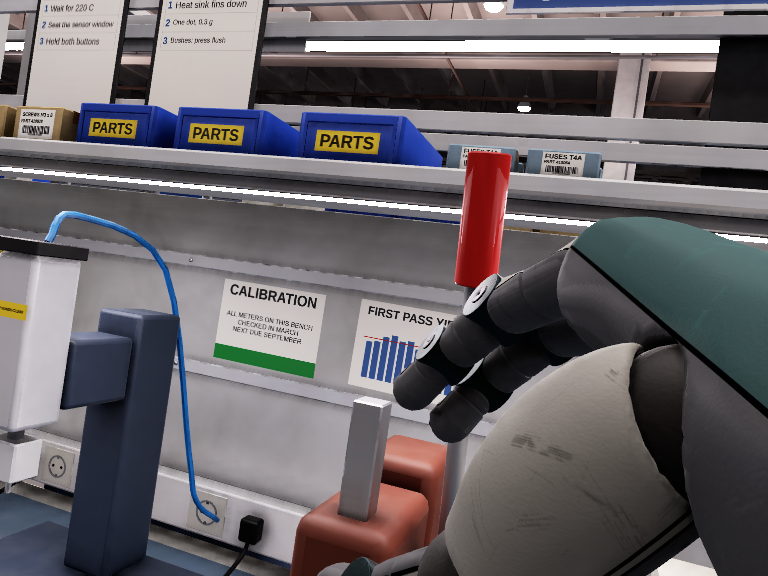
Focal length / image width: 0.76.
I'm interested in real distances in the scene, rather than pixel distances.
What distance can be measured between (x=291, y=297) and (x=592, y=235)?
2.816ft

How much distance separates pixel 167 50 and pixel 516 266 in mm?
737

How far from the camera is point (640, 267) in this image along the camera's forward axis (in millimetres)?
99

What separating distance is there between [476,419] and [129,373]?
663 millimetres

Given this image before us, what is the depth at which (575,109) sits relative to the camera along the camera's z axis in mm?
16424

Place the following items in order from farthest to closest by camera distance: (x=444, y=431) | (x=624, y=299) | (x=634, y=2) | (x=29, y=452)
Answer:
(x=634, y=2) → (x=29, y=452) → (x=444, y=431) → (x=624, y=299)

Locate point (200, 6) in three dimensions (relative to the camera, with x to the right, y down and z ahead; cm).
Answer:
(-32.5, -49.9, 104.6)

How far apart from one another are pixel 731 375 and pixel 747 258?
0.03 m

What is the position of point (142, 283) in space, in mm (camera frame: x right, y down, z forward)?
(-433, -8, 1058)

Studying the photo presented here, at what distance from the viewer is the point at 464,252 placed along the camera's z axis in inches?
15.03

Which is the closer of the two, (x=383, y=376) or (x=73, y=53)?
(x=383, y=376)

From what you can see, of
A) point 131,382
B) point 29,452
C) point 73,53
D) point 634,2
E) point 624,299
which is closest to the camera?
point 624,299

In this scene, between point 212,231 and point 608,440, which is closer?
point 608,440

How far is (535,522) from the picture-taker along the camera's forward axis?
83mm

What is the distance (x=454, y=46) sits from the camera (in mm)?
1494

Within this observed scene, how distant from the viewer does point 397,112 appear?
3.019 feet

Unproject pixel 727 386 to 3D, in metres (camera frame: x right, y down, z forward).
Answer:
(0.039, 0.011, 0.066)

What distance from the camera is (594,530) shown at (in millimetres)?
79

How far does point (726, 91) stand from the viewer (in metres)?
0.89

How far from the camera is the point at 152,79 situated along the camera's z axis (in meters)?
1.07

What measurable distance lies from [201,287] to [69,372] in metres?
0.37

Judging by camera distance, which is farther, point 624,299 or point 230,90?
point 230,90

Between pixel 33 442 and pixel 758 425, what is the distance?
2.392ft
